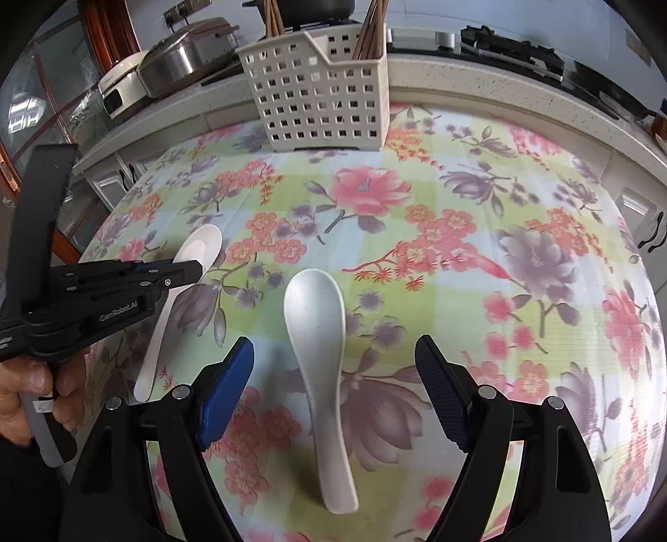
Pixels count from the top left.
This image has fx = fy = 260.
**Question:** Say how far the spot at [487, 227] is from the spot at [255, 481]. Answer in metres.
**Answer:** about 0.245 m

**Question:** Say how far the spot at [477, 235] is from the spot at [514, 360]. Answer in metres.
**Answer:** about 0.101 m

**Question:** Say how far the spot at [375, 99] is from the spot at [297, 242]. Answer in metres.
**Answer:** about 0.163 m

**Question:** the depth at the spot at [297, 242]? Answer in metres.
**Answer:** about 0.201 m

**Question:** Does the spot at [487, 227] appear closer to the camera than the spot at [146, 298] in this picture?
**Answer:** nope

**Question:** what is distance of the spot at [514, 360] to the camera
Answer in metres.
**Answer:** about 0.124 m

